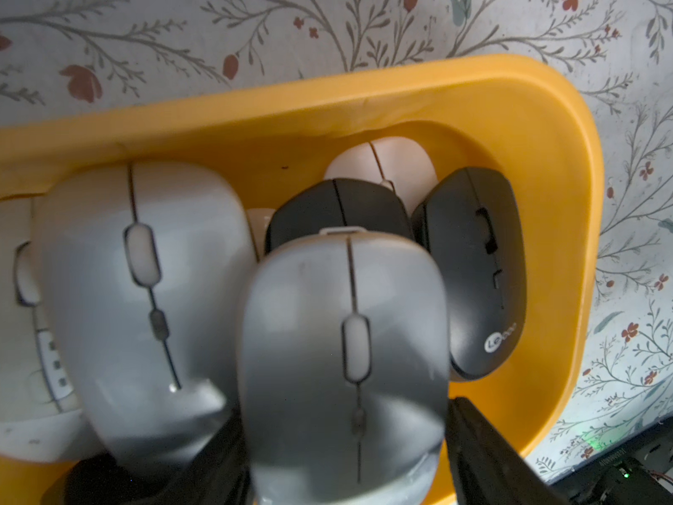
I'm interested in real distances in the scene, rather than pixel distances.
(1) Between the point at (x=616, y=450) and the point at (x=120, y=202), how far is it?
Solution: Approximately 44.9 centimetres
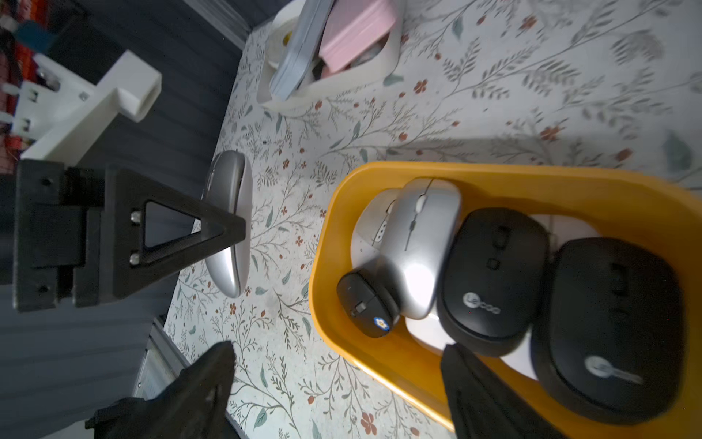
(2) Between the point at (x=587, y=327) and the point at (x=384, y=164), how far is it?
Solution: Approximately 16.8 centimetres
